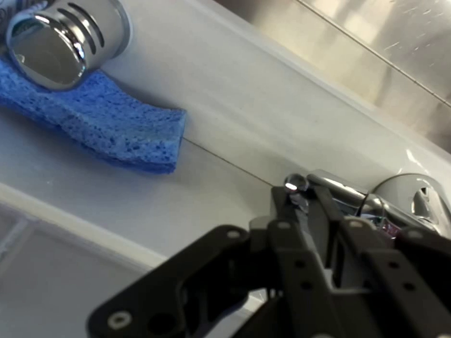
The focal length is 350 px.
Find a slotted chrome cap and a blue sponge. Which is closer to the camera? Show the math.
Slotted chrome cap: pixel (52, 48), depth ≈ 17.6 cm
Blue sponge: pixel (91, 120), depth ≈ 19.7 cm
Depths: 17.6 < 19.7
Answer: slotted chrome cap
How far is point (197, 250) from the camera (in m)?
0.111
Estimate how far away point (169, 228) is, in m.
0.217
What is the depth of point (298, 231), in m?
0.124
